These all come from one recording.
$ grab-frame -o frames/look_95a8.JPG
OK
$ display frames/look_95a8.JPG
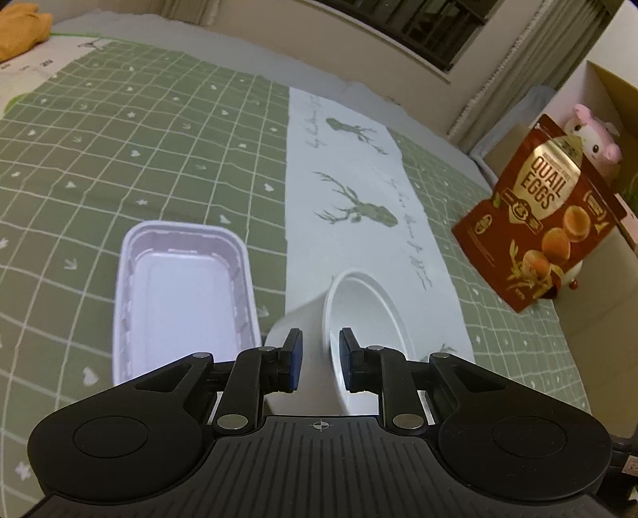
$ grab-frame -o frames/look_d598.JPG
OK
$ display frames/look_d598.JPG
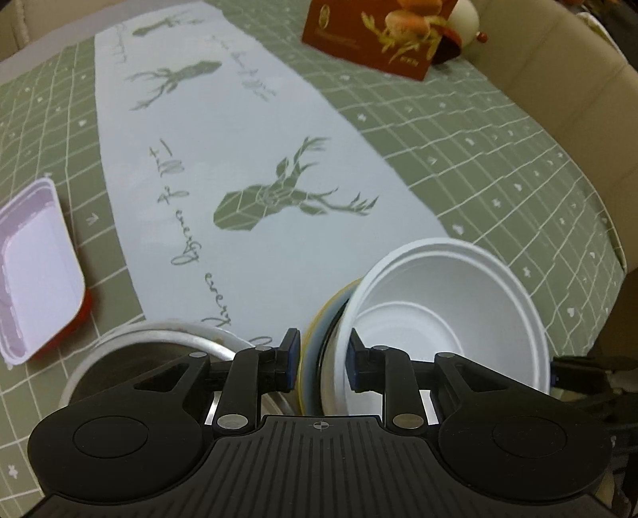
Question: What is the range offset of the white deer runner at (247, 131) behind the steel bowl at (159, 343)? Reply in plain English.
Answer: How much farther the white deer runner at (247, 131) is than the steel bowl at (159, 343) from the camera: 14.8 cm.

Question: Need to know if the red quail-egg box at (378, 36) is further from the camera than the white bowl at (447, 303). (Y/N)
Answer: Y

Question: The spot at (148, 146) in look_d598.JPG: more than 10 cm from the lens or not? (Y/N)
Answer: Y

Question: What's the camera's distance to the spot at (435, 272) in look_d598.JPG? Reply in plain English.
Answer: Measured from the camera, the spot at (435, 272) in look_d598.JPG is 18.9 cm away.

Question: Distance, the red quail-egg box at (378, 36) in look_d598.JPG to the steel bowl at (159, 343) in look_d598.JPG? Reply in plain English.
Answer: The straight-line distance between the red quail-egg box at (378, 36) in look_d598.JPG and the steel bowl at (159, 343) in look_d598.JPG is 52.3 cm.

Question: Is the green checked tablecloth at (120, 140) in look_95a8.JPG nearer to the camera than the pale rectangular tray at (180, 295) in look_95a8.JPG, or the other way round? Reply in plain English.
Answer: Comparing how far the pale rectangular tray at (180, 295) in look_95a8.JPG and the green checked tablecloth at (120, 140) in look_95a8.JPG are from the camera, the nearer is the pale rectangular tray.

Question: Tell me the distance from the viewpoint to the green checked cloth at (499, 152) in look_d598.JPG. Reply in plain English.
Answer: The green checked cloth at (499, 152) in look_d598.JPG is at a depth of 39.6 cm.

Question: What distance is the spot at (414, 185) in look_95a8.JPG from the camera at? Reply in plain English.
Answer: The range from the camera to the spot at (414, 185) in look_95a8.JPG is 62.0 cm.

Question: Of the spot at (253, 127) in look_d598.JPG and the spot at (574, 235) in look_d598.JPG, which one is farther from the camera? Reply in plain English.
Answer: Between the spot at (253, 127) in look_d598.JPG and the spot at (574, 235) in look_d598.JPG, the one that lies farther from the camera is the spot at (574, 235) in look_d598.JPG.

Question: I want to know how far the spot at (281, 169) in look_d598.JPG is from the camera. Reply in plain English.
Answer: Seen from the camera, the spot at (281, 169) in look_d598.JPG lies at a depth of 28.3 cm.

